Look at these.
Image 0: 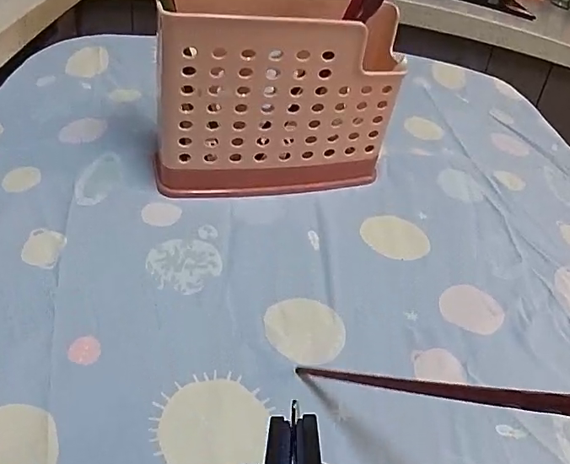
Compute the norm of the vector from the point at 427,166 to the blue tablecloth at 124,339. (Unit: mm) 320 mm.
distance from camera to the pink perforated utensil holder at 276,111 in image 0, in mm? 364 mm.
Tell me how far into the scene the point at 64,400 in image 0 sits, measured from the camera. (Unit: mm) 250 mm.
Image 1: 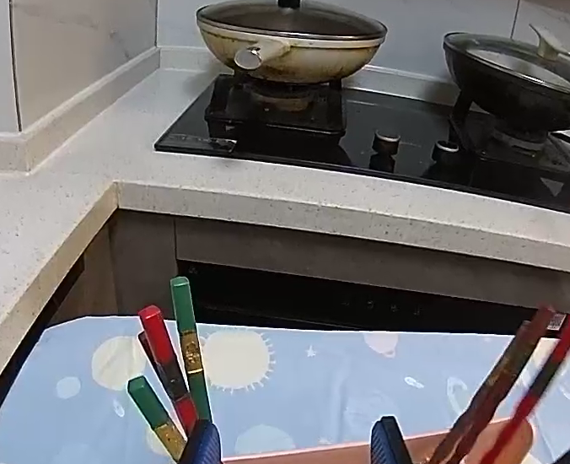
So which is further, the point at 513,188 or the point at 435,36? The point at 435,36.
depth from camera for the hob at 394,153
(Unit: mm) 755 mm.
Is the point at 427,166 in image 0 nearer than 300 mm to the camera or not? No.
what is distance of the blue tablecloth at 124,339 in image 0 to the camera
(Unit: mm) 285 mm.
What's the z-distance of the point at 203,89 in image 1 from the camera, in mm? 1011 mm.
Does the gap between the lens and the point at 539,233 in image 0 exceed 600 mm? No.
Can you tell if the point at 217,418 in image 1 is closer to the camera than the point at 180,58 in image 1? Yes.
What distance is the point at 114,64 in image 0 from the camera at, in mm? 546 mm.
